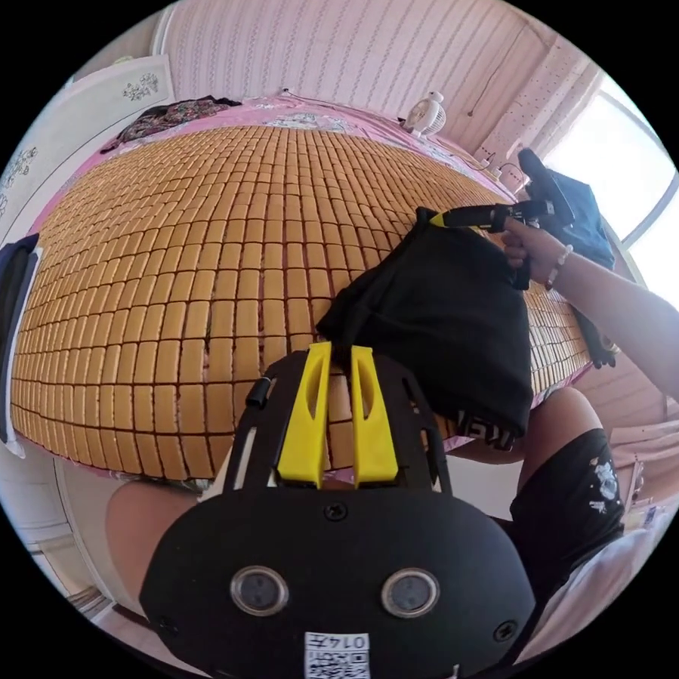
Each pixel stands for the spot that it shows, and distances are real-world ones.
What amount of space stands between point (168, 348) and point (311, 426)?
6.18 inches

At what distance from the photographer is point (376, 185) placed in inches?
13.97

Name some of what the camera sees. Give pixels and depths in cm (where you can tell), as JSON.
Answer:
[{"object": "black long sleeve", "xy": [446, 330], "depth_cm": 19.4}, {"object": "bamboo mat", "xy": [205, 260], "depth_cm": 19.1}, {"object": "striped wall", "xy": [341, 42]}, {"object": "small white fan", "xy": [425, 115]}]

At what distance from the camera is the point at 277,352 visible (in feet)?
0.570

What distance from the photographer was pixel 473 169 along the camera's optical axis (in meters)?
0.760

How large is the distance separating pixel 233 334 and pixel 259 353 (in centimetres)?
2.9

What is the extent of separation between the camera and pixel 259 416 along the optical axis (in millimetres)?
76

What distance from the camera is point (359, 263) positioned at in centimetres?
23.8

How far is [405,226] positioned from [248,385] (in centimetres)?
31.8

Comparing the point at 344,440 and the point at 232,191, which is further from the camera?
the point at 232,191

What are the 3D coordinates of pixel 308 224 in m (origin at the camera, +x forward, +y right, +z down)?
(0.245, -0.040, -0.145)

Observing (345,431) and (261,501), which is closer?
(261,501)

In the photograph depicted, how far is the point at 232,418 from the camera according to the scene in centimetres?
14.4

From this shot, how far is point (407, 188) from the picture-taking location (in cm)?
38.7

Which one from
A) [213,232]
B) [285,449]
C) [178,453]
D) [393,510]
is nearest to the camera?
[393,510]

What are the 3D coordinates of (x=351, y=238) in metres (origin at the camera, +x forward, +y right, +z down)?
(0.253, 0.015, -0.129)

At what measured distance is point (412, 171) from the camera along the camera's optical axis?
450 millimetres

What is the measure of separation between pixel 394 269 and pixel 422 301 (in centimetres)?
5.2
